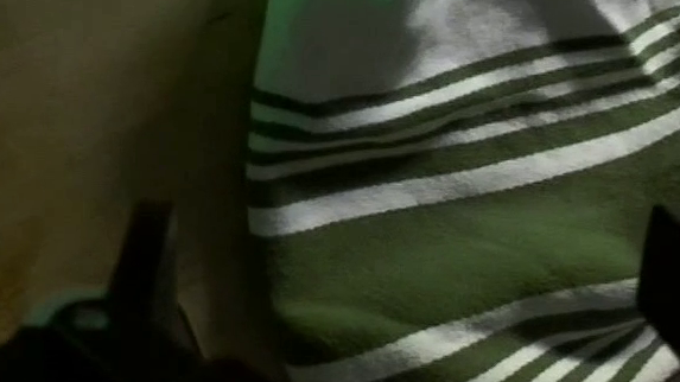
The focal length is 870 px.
**Question:** Do you see a striped towel anywhere? (Y/N)
**Answer:** Y

